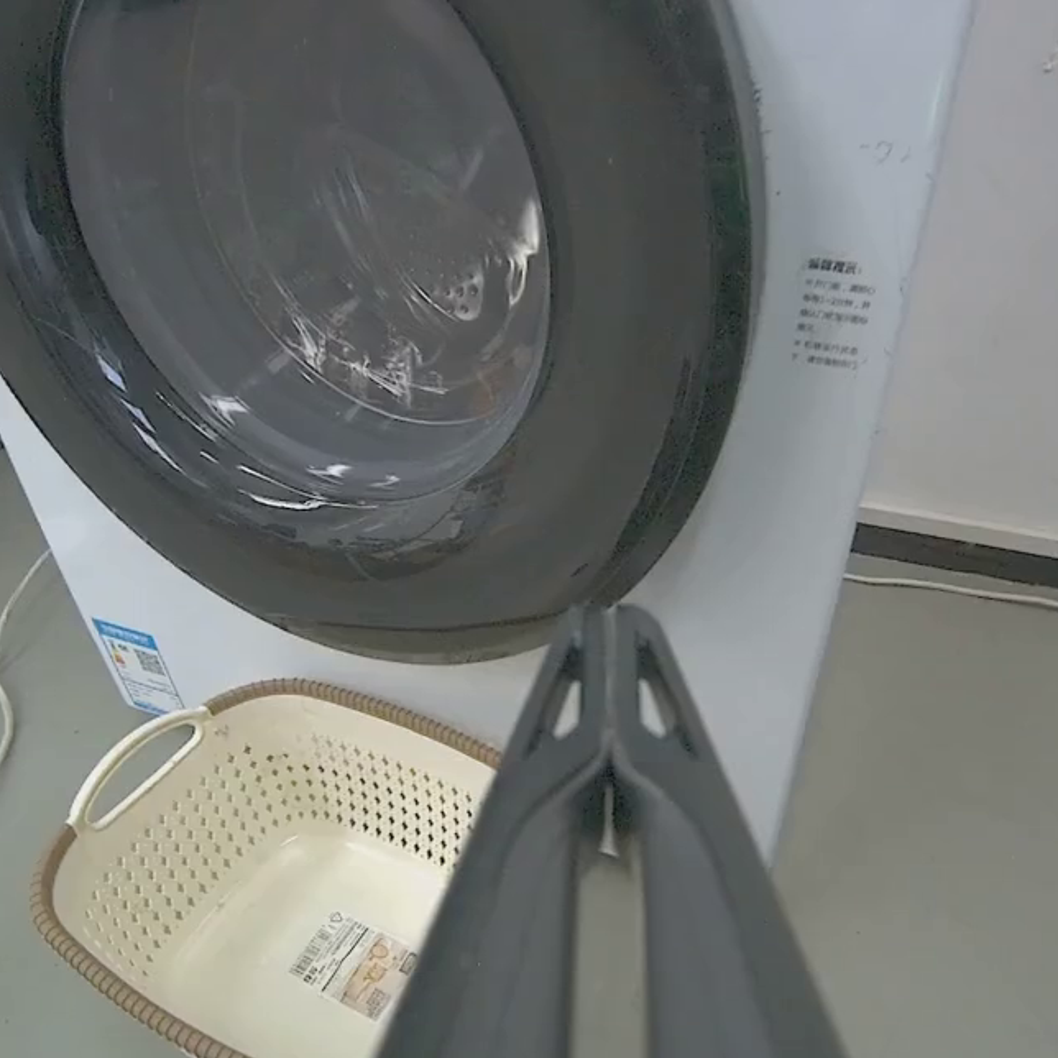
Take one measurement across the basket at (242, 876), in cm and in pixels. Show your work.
Real span ≈ 26.1 cm
Edge pixels: (172, 1041), (325, 685)
Span in pixels = √((325 − 172)² + (1041 − 685)²) = 387 px
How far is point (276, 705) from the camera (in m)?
0.627
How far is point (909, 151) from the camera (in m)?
0.304
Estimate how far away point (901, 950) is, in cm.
61.7
